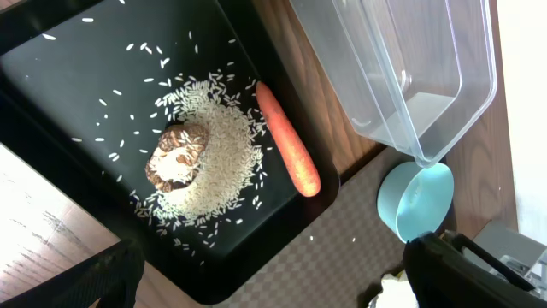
- To get to the carrot in this view, which way must the bowl at [419, 191] slide, left or right?
- left
- For a robot that picked up the bowl at [419, 191], which way would it carry it to reach the black tray at [61, 73], left or right in the frame?
- left
- Would the carrot be narrow enough for fingers opened to 4 cm? (Y/N)
- Y
- depth check: moving the black tray at [61, 73] to the bowl at [419, 191], does it go closer to the camera or farther from it?
- farther
- vertically in the picture, does the bowl at [419, 191] go down or up to reach the black tray at [61, 73]?
- up
- Going by the picture alone, is the black tray at [61, 73] up or down from the carrot? One word.
- up
